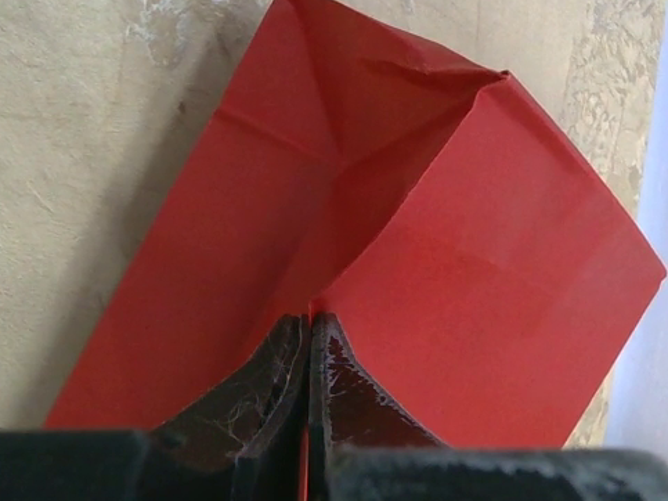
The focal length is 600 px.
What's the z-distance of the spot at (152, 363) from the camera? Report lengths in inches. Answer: Close to 7.2 in.
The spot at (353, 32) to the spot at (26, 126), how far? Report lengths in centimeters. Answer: About 9.8 cm apart.
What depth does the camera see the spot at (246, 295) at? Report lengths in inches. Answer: About 7.3 in.
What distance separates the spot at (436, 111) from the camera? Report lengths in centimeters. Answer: About 16.8 cm from the camera.
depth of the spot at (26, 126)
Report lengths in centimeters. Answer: Somewhere near 17.0 cm.
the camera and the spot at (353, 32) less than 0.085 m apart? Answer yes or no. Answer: No
